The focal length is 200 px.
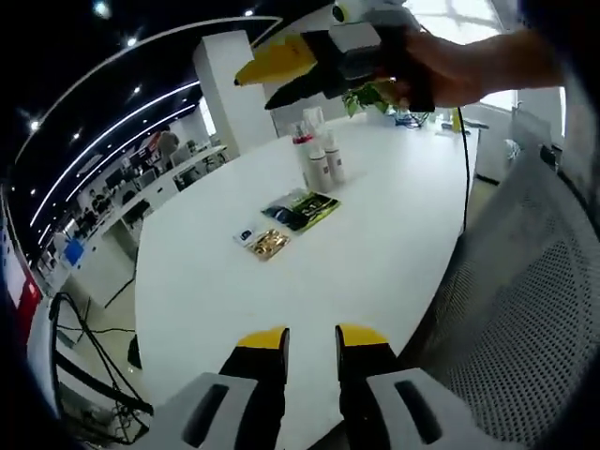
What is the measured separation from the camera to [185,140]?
4.479 m

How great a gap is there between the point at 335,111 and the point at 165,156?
3.502 m

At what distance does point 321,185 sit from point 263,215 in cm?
14.5

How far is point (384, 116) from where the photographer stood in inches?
36.21

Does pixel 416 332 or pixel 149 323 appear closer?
pixel 416 332

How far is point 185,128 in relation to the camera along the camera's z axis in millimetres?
4334

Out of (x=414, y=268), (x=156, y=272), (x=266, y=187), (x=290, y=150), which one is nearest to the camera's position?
(x=414, y=268)

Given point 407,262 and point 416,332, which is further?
point 407,262

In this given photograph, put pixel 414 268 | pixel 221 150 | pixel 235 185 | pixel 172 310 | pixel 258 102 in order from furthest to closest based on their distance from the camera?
pixel 258 102 > pixel 221 150 > pixel 235 185 > pixel 172 310 > pixel 414 268

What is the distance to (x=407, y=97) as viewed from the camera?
13.5 centimetres

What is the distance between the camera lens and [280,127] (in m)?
3.454

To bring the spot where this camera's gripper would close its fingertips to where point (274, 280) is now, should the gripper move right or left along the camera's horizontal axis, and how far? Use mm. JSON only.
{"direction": "left", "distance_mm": 48}

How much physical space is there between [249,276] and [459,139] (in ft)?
3.158

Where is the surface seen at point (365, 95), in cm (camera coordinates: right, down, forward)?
(31.6, -79.6, 87.7)

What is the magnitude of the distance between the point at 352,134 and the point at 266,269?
0.836 meters

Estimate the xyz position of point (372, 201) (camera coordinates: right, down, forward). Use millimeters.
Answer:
(126, -70, 374)

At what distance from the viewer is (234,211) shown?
495mm

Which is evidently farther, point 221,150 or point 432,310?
point 221,150

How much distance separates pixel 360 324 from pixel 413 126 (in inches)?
42.02

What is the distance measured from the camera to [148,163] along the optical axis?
3374 mm

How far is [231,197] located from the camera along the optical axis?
1.917ft

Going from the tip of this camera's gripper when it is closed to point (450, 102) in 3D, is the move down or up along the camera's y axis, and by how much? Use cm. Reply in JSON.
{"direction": "up", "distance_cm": 17.8}

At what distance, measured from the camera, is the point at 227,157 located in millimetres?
2619

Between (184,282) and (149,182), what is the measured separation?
4378 millimetres

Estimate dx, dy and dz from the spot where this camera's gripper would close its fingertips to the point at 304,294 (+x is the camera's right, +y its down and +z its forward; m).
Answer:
(-0.004, 0.025, 0.125)

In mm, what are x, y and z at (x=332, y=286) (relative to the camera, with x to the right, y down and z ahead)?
(30, 64, 249)

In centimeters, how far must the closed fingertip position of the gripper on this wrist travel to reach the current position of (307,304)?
11.8
